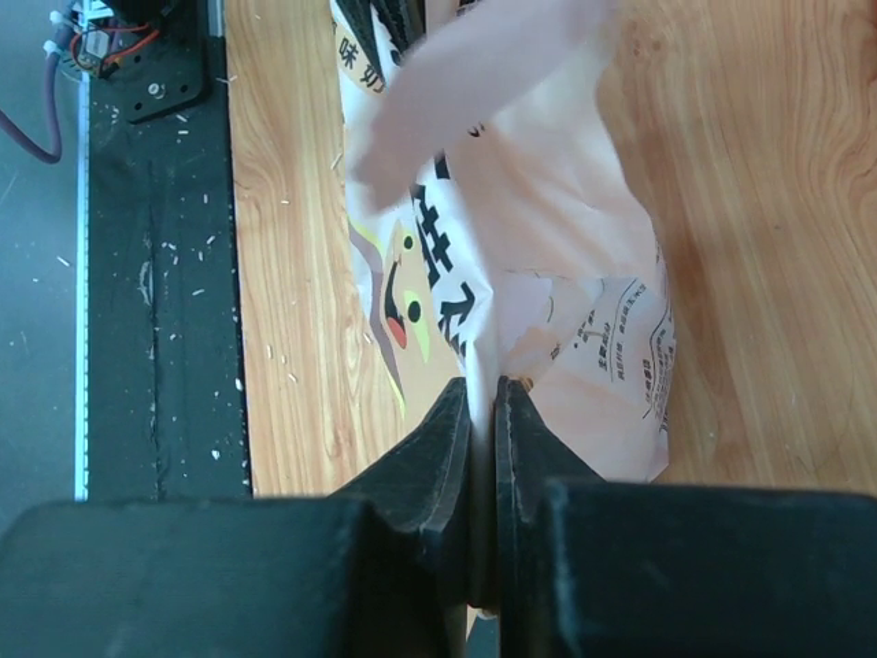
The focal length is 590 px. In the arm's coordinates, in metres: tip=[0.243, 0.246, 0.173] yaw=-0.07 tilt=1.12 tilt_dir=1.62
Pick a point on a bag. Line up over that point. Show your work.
Bag: pixel (541, 305)
Spot straight below the gripper: (549, 428)
Error right in the picture ≈ 0.021 m
Error up in the picture ≈ 0.023 m
Picture right, in the arm's axes = (cos(yaw), sin(yaw)) = (cos(-0.07), sin(-0.07)) = (0.998, -0.070)
Picture up, in the arm's axes = (-sin(yaw), cos(yaw)) = (0.070, 0.998)
Move = error right × picture right + error up × picture up = 0.021 × (0.998, -0.070) + 0.023 × (0.070, 0.998) = (0.023, 0.021) m
New position = tip + move = (0.243, 0.246) + (0.023, 0.021) = (0.266, 0.267) m
Distance to move = √(0.023² + 0.021²) = 0.031 m
Lined up before the move (within 0.02 m)? 0.031 ≥ 0.02, so no
